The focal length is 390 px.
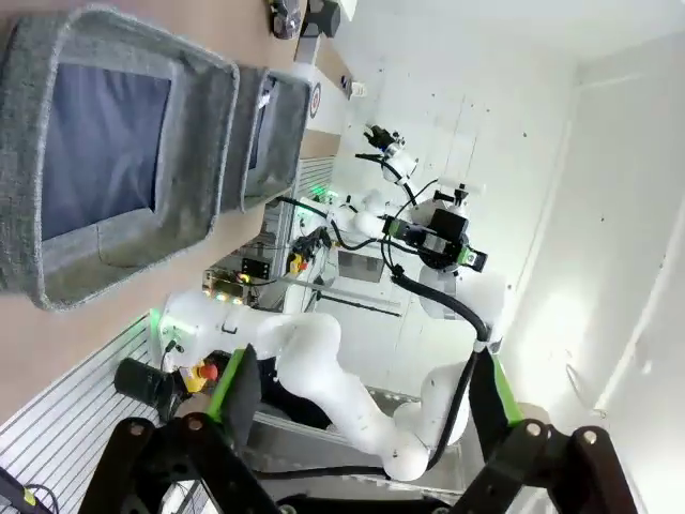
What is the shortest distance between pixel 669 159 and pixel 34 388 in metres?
2.552

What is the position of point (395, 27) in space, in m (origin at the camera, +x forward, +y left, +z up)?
(2.888, -0.420, 1.997)

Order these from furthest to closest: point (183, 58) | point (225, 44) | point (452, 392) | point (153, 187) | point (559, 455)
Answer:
point (452, 392) > point (225, 44) > point (153, 187) > point (183, 58) > point (559, 455)

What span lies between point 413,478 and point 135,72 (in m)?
0.888

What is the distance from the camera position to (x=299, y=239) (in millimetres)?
1958

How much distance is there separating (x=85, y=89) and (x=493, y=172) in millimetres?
3300

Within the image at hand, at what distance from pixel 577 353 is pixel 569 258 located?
2.503 feet

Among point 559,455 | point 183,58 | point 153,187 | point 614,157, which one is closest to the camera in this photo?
point 559,455

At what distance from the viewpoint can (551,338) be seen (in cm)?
262.8

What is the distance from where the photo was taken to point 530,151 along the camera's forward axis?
3.023 meters

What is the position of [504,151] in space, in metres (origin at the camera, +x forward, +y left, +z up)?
(3.067, -1.361, 0.945)

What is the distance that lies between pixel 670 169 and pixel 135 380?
246.6cm

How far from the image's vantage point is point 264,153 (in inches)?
30.38

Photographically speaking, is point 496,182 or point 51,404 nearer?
point 51,404

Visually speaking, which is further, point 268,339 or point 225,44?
point 268,339

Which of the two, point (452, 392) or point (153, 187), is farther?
point (452, 392)

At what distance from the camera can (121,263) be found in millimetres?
349

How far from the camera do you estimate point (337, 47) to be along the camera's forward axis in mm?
3014

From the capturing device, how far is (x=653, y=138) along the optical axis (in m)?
1.711

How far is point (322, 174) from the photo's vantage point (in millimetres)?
2327

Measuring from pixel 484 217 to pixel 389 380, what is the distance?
1.836m

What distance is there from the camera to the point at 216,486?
7.7cm

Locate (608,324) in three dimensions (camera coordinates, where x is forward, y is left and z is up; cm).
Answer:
(195.7, -158.4, -38.3)
